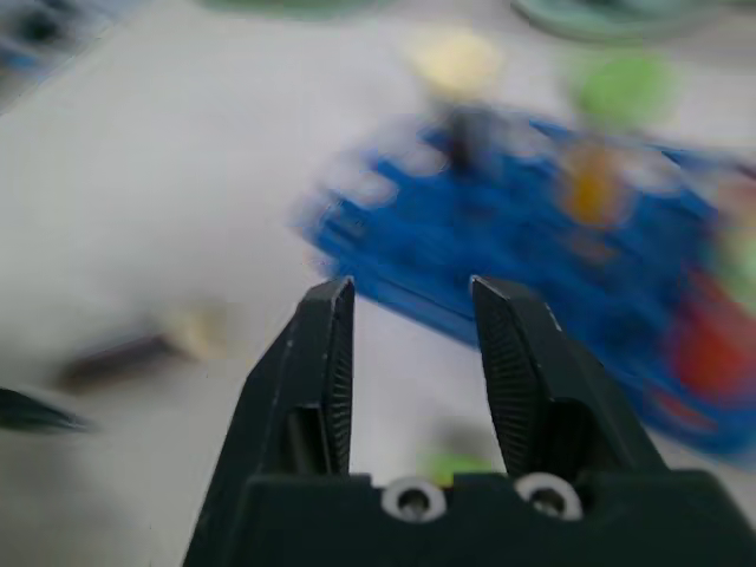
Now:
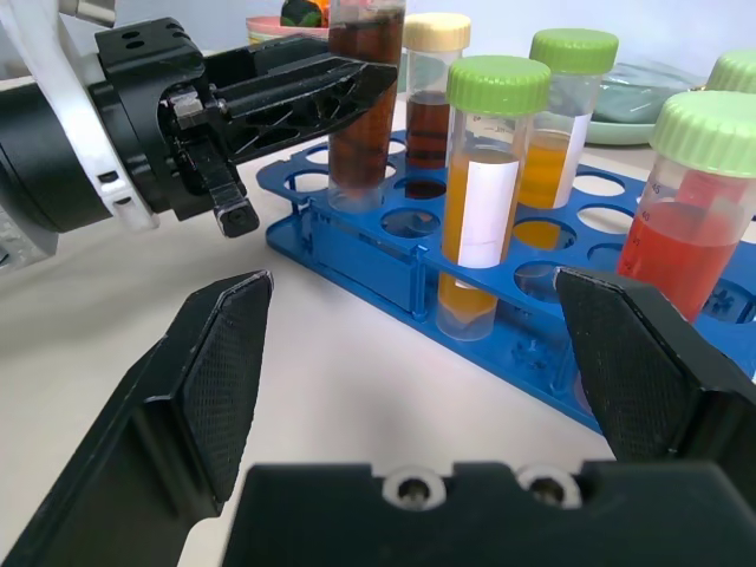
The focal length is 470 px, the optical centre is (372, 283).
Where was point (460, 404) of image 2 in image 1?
hidden
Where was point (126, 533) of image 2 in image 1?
on the gripper
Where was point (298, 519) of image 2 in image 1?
on the gripper
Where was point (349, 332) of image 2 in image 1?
[424, 350]
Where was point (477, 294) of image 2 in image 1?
hidden
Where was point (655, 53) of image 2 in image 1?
out of view
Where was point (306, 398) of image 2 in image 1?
[409, 431]
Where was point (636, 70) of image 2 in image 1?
out of view
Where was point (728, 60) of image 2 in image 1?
out of view
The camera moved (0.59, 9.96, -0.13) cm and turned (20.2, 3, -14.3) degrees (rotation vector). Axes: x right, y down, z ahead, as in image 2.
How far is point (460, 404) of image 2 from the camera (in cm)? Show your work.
Same point in image 1: hidden, so can't triangulate
Depth ≈ 19.1 cm
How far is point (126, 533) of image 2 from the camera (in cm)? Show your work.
Same point in image 1: it moves with the camera, so can't triangulate
Depth ≈ 5.7 cm
